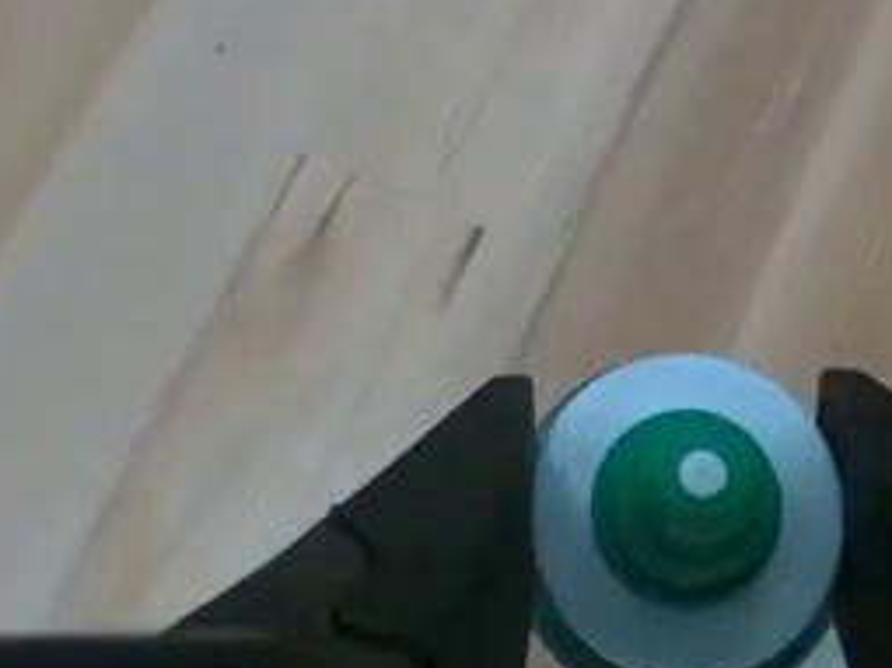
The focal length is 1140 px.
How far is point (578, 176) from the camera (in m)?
0.208
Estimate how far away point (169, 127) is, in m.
0.216
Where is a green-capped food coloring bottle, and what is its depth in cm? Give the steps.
Position in the image: (683, 529)
Endpoints: (541, 563), (841, 541)
Apparent size = √((841 − 541)² + (563 − 541)²) = 301 px
True size ≈ 2.5 cm
Distance from the camera = focal length × true size ÷ apparent size = 1140 × 2.5 ÷ 301 = 9.5 cm
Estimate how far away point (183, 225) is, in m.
0.209
